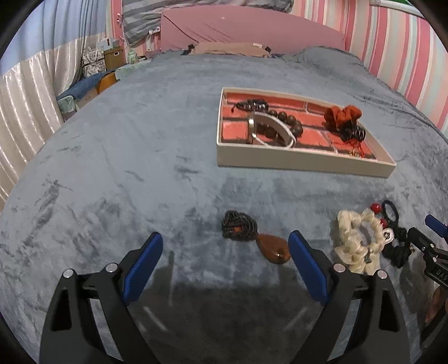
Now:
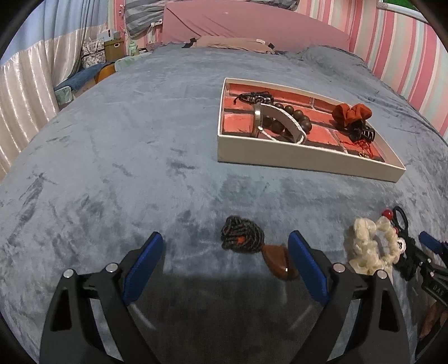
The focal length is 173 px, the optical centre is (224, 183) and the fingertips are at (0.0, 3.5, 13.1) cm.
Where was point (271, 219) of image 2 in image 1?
[264, 213]
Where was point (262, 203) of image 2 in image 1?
[256, 200]
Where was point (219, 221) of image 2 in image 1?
[219, 215]
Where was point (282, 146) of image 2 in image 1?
[273, 151]
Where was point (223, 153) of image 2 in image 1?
[221, 159]
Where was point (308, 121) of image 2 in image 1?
[300, 125]
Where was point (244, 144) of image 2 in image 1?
[240, 150]
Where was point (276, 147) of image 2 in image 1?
[268, 152]
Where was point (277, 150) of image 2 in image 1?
[269, 154]
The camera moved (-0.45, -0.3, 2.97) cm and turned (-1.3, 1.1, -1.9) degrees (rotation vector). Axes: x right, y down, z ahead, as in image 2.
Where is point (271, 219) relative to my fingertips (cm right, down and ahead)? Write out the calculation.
Same point in image 1: (264, 213)
Lens distortion: small
With the camera's turn undone = (264, 213) rotated by (1.3, -1.1, 1.9) degrees = (259, 210)
Disparity in x = 259 - 271 = -12 px
Pixels from centre = 259 - 224 = 35 px
Depth = (focal length · move right - pixels from centre · move ahead) / disparity = (173 · (-0.45) - 35 · 2.97) / (-12) = (-77.85 - 103.95) / (-12) = -181.8 / (-12) = 15.2 cm
Right of the camera ≈ 4.3 cm
Down from the camera ≈ 3.3 cm
Offset = (right, down, depth) - fingertips = (4.3, 3.3, 15.2) - (0.0, 3.5, 13.1) = (4.3, -0.2, 2.1) cm
If I closed now, would that point be between the fingertips? no
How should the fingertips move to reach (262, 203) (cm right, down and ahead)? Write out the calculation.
Same point in image 1: (256, 200)
Lens distortion: small
With the camera's turn undone = (256, 200) rotated by (1.3, -1.1, 1.9) degrees = (252, 197)
Disparity in x = 252 - 262 = -10 px
Pixels from centre = 252 - 224 = 28 px
Depth = (focal length · move right - pixels from centre · move ahead) / disparity = (173 · (-0.45) - 28 · 2.97) / (-10) = (-77.85 - 83.16) / (-10) = -161.01 / (-10) = 16.1 cm
Right of the camera = (x - centre x) · depth / focal length = (262 - 224) · 16.1 / 173 = 3.5 cm
Down from the camera = (y - centre y) · depth / focal length = (203 - 183) · 16.1 / 173 = 1.9 cm
Offset = (right, down, depth) - fingertips = (3.5, 1.9, 16.1) - (0.0, 3.5, 13.1) = (3.5, -1.6, 3.0) cm
If I closed now, would that point be between the fingertips? no
